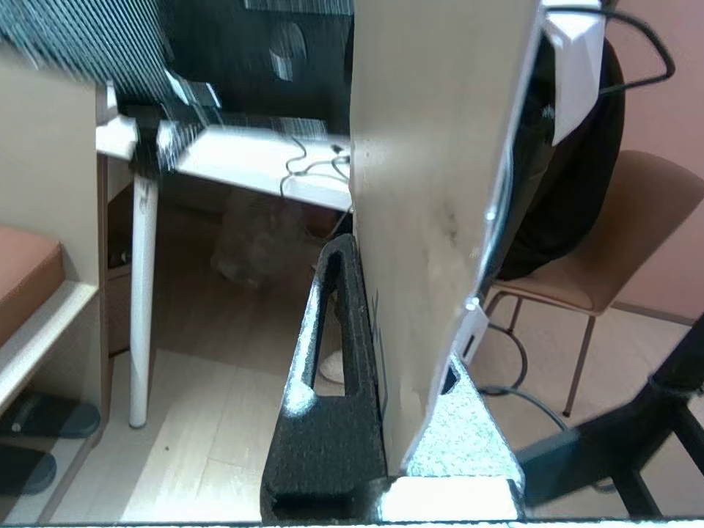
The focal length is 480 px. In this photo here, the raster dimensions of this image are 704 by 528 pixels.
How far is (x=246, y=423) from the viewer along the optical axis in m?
1.188

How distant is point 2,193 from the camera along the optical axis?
737 millimetres

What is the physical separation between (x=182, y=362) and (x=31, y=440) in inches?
16.82

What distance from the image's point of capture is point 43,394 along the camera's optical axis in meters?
0.959

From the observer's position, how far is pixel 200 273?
5.251ft

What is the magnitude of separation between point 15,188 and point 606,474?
86.0 centimetres

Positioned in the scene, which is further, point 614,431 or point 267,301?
point 267,301

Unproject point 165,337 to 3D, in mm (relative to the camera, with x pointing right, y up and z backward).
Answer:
(-533, -209, -1323)

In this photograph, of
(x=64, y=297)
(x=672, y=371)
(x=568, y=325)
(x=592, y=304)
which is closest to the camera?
(x=672, y=371)

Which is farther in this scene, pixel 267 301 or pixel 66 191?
pixel 267 301

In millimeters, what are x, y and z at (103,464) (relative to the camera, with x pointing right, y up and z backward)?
(-535, -432, -982)

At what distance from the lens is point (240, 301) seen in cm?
156.5

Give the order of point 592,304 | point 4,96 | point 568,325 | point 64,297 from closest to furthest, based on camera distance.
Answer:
point 4,96, point 64,297, point 592,304, point 568,325

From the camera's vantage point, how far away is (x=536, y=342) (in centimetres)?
178.3

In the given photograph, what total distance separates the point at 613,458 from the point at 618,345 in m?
1.952

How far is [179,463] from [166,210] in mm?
1080

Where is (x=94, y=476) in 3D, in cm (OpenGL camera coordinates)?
(-54.3, -44.7, -95.6)

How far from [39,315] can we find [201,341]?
0.647m

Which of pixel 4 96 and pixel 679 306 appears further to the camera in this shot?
pixel 679 306

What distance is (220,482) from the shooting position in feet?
3.409

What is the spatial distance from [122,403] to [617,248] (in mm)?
1326

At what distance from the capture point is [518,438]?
4.656ft

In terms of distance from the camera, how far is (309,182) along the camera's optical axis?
724 millimetres
